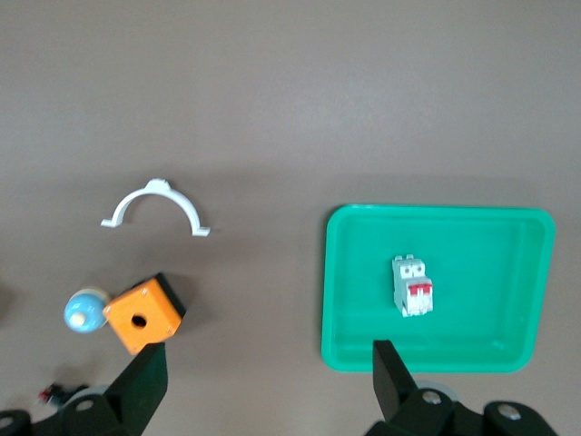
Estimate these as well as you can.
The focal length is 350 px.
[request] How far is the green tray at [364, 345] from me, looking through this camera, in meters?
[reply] 0.564 m.
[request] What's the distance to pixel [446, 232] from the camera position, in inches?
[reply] 20.8 in.
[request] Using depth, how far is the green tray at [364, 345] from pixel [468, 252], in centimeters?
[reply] 21.9 cm.
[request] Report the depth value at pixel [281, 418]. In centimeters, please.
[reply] 59.5 cm.
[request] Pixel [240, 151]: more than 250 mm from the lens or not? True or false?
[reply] True.
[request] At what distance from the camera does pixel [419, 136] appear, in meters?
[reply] 0.497 m.
